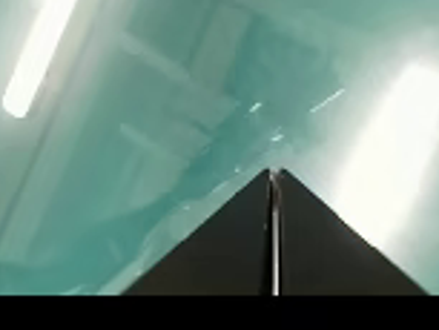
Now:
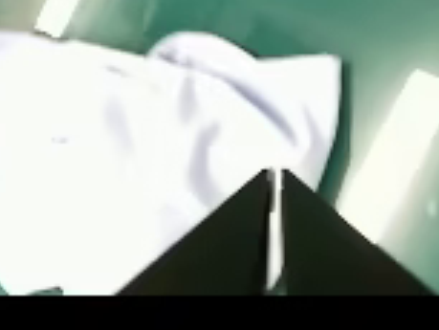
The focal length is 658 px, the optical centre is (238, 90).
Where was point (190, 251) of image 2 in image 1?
on the gripper
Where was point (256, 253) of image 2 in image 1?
on the gripper
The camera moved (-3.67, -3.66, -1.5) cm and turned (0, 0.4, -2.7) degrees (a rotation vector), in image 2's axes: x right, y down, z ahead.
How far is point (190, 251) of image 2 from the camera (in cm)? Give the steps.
In image 1: it moves with the camera, so can't triangulate
Depth by eye ≈ 12.0 cm
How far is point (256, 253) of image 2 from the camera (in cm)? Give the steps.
In image 1: it moves with the camera, so can't triangulate
Depth by eye ≈ 11.8 cm
